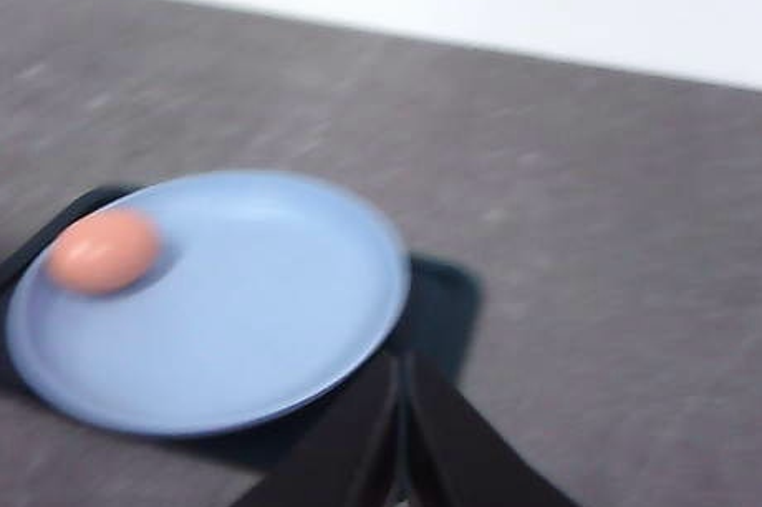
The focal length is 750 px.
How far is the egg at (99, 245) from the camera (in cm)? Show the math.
Actual size ~ 4.4 cm
Opposite edges: (85, 217), (120, 287)
Apparent size = sqrt((120 - 85)**2 + (287 - 217)**2) = 78 px
Distance = focal length * actual size / apparent size = 750 * 4.4 / 78 = 42.3 cm
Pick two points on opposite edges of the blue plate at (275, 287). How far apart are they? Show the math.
Actual size ~ 20.3 cm
Opposite edges: (11, 353), (406, 254)
Apparent size = sqrt((406 - 11)**2 + (353 - 254)**2) = 407 px
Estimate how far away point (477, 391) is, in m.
0.395
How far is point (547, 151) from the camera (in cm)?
60.3
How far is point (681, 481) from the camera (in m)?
0.358
